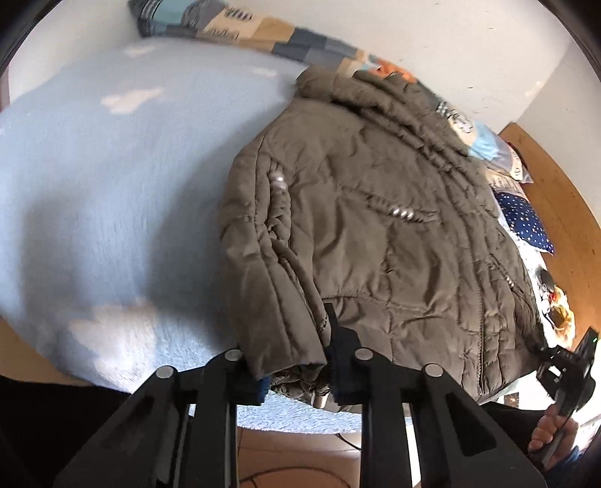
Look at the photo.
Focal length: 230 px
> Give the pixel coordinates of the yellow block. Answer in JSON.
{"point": null}
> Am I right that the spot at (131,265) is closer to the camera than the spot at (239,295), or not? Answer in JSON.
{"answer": false}
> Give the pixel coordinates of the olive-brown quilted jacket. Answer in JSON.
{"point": [375, 225]}
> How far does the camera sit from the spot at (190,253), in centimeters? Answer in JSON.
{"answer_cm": 13.8}
